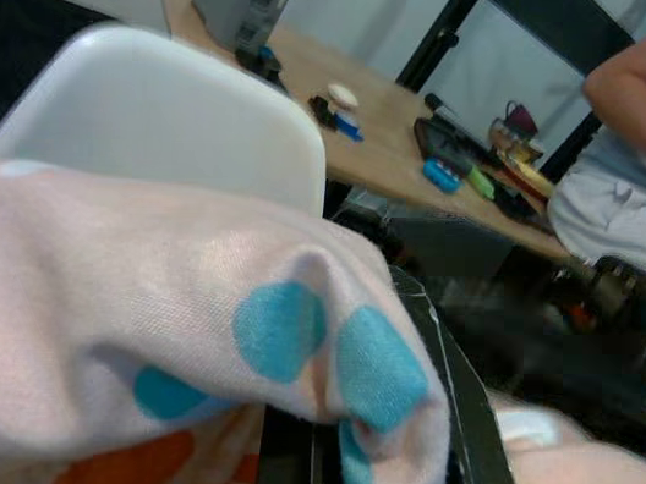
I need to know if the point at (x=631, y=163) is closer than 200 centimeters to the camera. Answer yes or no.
yes
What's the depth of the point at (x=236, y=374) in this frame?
Estimated at 6.1 centimeters.
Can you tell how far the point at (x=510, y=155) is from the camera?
The depth is 142.1 centimeters.
